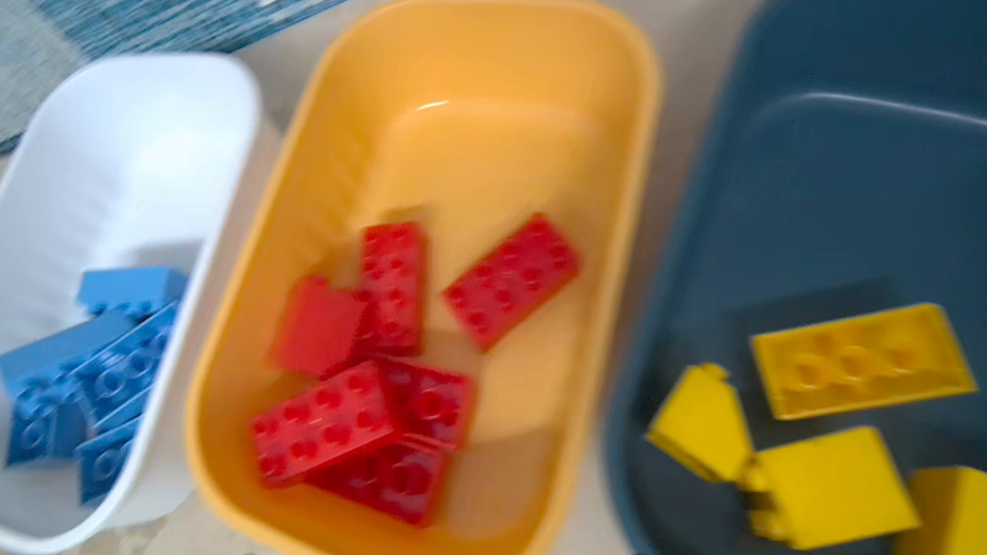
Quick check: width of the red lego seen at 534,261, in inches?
Approximately 1.3 in.
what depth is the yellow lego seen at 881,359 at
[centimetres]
I'd say 19.5 cm.
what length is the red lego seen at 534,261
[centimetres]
Maybe 6.1 cm.
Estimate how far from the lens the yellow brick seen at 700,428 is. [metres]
0.193 m.
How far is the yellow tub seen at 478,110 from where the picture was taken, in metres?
Around 0.296 m.
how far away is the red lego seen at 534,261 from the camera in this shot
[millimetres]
Looks like 243 mm.
